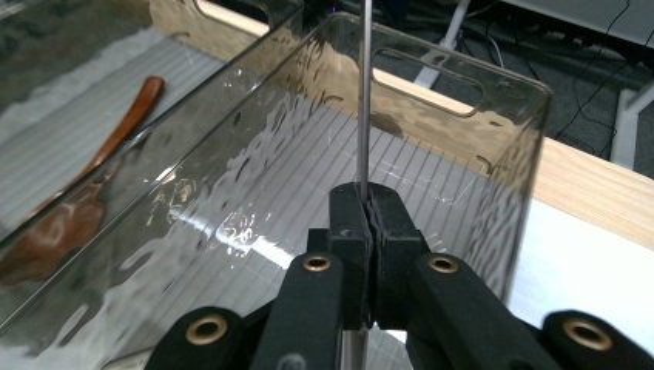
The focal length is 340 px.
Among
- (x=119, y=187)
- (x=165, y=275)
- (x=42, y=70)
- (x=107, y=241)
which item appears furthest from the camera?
(x=42, y=70)

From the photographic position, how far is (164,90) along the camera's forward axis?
28.7 centimetres

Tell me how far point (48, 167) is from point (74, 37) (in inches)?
4.03

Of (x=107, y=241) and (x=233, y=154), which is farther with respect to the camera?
(x=233, y=154)

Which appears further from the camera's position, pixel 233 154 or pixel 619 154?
pixel 619 154

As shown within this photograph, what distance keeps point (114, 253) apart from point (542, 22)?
74.81 inches

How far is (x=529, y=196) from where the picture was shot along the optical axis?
160 mm

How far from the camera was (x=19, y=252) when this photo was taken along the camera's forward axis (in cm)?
13.5

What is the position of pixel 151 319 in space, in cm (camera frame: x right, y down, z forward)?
(-9.8, 7.6, 18.8)

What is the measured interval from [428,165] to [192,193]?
6.76 inches

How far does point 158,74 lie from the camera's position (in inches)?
11.73

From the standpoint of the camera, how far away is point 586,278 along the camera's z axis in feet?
0.699

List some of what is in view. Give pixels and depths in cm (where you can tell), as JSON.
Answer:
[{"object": "wooden strip", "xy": [602, 191], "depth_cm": 27.2}, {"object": "thin metal utensil", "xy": [363, 99]}]

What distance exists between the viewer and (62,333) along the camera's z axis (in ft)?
0.449

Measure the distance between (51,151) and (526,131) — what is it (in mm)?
331

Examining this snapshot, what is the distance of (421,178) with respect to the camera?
252mm

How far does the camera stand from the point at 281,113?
0.229 m

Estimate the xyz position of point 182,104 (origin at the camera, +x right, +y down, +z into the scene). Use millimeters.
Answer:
(-76, -43, 177)
